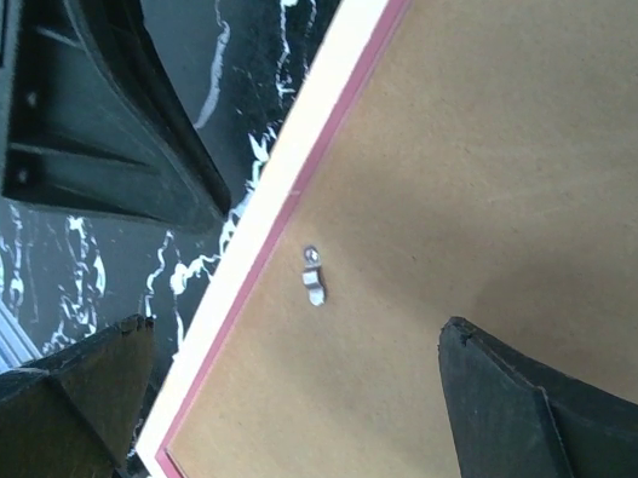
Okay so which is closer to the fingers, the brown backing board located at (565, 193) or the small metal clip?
The small metal clip is the closer one.
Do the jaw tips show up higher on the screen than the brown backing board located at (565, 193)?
No.
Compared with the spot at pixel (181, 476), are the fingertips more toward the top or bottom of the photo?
The fingertips are closer to the top edge than the spot at pixel (181, 476).
